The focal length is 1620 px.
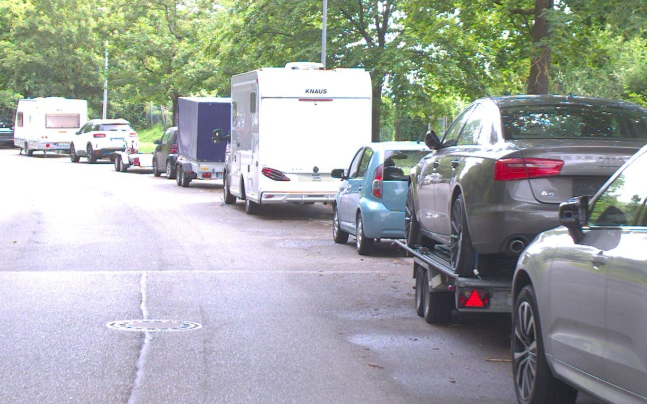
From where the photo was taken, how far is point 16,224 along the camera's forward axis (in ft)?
89.9

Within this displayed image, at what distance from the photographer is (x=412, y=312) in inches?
575

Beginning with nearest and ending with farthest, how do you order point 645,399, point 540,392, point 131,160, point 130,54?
point 645,399 < point 540,392 < point 131,160 < point 130,54

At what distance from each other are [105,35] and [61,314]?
211 feet

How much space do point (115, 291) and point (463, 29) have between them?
23142 millimetres

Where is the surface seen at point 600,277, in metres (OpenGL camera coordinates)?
(1.31, -0.35, -7.68)

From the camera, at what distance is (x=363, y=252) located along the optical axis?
73.0ft

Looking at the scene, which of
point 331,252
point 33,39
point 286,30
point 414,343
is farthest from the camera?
point 33,39

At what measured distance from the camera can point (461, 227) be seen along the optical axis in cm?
1282

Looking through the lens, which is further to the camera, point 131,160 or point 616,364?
point 131,160

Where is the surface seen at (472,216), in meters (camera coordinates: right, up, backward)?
(1.13, -0.11, -12.36)

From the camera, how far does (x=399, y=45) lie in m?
43.2

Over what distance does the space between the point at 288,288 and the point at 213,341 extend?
4545 millimetres

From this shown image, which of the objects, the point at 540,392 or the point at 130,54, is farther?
the point at 130,54

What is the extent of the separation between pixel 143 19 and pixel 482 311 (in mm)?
54030

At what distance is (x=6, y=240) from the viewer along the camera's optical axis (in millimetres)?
23676

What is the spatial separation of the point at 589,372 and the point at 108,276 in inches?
428

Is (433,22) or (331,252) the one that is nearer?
(331,252)

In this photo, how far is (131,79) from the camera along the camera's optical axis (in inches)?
2583

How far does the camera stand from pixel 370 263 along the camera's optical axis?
794 inches

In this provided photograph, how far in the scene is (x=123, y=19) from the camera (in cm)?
6561

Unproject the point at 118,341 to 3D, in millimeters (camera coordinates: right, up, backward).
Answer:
(-1533, -1038, -12122)

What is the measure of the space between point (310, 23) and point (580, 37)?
29.2 feet
